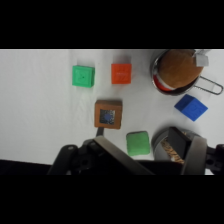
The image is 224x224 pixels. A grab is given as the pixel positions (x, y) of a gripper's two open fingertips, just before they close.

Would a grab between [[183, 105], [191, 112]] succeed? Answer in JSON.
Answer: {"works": false, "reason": "too_narrow"}

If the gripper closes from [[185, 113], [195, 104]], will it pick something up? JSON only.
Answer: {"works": false, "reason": "too_narrow"}

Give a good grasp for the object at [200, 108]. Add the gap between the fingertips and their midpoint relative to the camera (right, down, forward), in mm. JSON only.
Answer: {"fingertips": [[180, 115], [197, 97]], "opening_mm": 72, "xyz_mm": [247, -21, 390]}

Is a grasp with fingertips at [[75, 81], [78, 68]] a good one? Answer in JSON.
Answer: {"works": false, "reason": "too_narrow"}

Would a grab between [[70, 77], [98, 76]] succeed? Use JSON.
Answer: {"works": true}

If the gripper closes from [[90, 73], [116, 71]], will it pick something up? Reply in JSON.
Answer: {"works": false, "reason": "finger_hits_object"}

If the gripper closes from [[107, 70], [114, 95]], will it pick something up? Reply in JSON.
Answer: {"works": false, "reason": "slips"}

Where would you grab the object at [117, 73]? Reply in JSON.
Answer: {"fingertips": [[108, 73], [133, 73]]}

